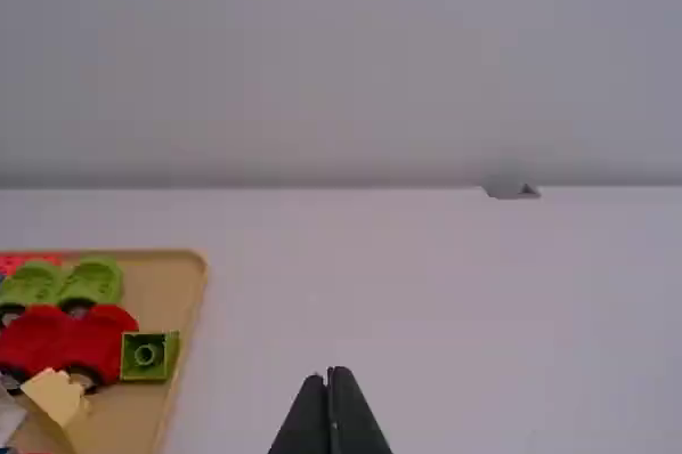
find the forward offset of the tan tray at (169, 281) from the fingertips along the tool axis 275 mm
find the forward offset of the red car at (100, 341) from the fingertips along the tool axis 175 mm
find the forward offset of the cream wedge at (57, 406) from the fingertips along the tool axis 120 mm
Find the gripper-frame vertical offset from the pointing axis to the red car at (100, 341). 132 mm down
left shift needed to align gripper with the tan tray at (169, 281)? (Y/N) Y
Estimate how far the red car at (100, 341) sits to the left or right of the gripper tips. 159 mm to the left
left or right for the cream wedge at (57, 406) left
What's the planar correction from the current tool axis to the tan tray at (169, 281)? 144 mm to the left, 145 mm down
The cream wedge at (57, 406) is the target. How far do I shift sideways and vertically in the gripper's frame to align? 161 mm to the left, 135 mm down
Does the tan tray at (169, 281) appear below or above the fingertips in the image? above
